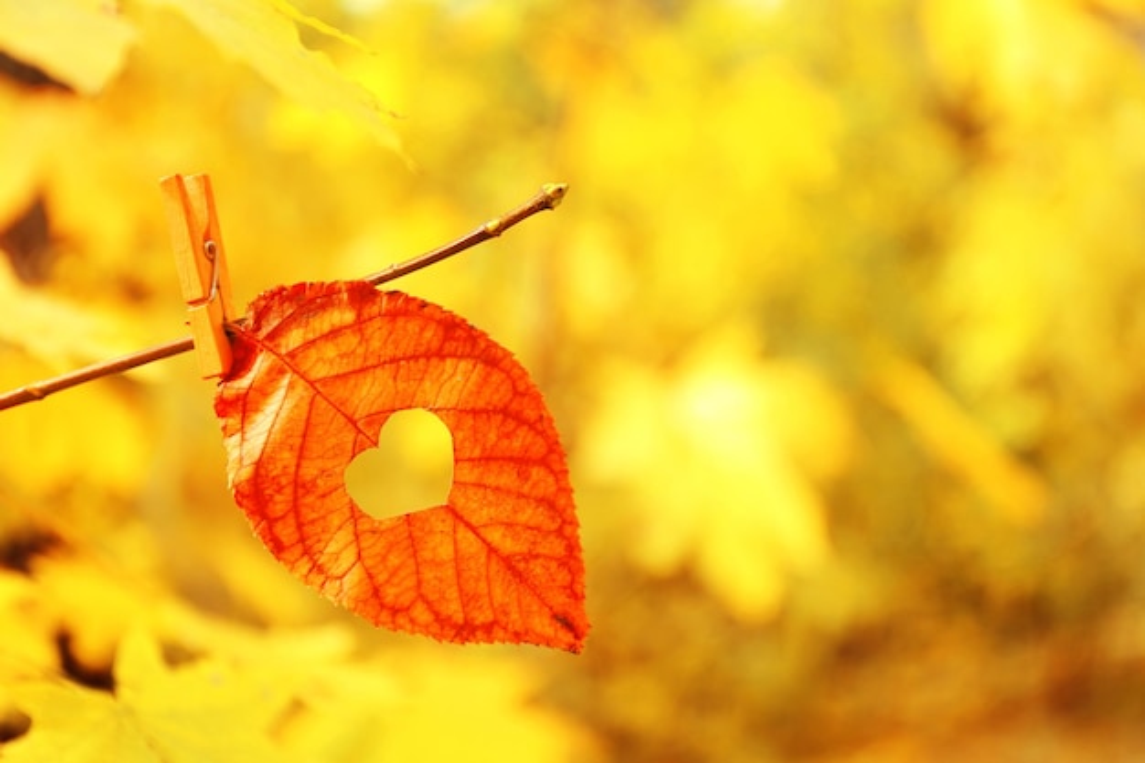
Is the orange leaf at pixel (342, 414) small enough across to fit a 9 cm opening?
yes
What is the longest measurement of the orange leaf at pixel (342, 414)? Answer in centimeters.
approx. 10.1 cm
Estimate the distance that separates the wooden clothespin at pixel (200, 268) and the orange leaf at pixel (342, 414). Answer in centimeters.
approx. 4.4 cm
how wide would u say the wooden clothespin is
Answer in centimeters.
approx. 1.0 cm
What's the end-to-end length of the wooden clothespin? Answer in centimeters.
approx. 4.4 cm
